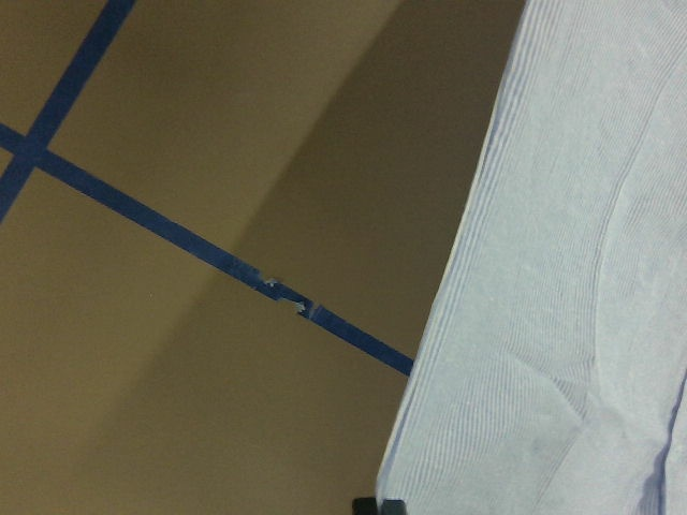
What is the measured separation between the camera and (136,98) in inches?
9.28

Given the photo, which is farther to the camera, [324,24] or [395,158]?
[395,158]

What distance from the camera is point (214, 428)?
27.6cm

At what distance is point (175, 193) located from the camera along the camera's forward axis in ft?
0.815

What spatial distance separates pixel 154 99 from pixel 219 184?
49 mm

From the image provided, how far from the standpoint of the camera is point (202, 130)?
245 millimetres

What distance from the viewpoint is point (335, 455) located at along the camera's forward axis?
0.296 meters

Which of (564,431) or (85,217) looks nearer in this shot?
(85,217)

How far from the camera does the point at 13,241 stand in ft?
0.773

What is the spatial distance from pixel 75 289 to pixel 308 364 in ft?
0.412

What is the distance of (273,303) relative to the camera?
269 mm

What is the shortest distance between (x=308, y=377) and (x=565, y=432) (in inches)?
5.70

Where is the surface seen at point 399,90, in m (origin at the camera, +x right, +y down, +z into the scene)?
(0.029, -0.089, 0.262)

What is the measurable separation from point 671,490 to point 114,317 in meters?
0.354

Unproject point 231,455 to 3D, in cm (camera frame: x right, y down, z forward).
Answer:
(-6.3, 11.0, 28.1)

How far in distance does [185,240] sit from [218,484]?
14.0cm

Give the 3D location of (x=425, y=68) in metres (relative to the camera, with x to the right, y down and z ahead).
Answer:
(0.043, -0.101, 0.262)

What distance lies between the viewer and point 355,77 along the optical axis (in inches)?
10.06

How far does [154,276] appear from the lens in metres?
0.253

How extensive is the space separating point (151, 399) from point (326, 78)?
0.191 m
